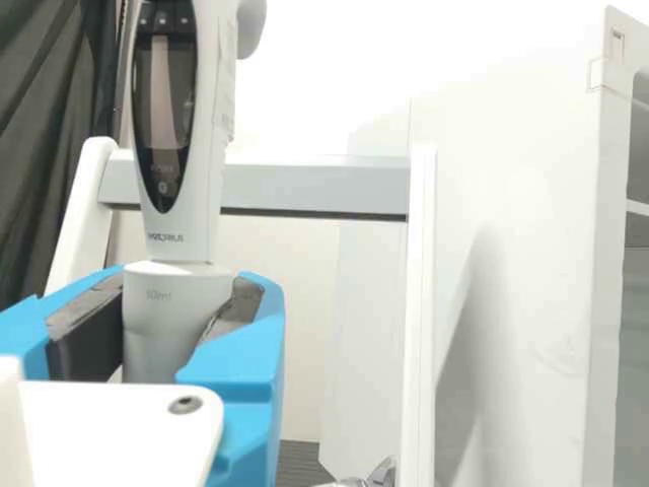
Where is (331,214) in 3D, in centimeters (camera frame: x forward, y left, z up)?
(34.5, -0.2, 2.2)

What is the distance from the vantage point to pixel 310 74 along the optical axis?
3.452 ft

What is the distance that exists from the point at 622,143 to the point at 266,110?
0.88 m

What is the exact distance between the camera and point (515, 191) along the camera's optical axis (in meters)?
0.34

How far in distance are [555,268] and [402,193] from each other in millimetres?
117

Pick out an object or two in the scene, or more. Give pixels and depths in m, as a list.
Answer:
- pipette (184,228): 0.115 m

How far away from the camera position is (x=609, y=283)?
28.6 centimetres

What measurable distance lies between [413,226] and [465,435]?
17.7 cm

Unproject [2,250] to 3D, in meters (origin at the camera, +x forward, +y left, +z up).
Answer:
(1.011, 0.737, -0.016)

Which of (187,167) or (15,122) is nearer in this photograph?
(187,167)

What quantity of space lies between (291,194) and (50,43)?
3.548ft

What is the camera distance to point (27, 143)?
3.430 ft

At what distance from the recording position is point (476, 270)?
36.7 cm

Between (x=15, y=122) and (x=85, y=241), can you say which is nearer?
(x=85, y=241)

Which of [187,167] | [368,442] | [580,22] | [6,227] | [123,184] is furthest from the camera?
[6,227]

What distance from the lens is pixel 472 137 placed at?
387mm

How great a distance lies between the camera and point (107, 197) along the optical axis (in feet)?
1.20

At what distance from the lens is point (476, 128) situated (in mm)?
384
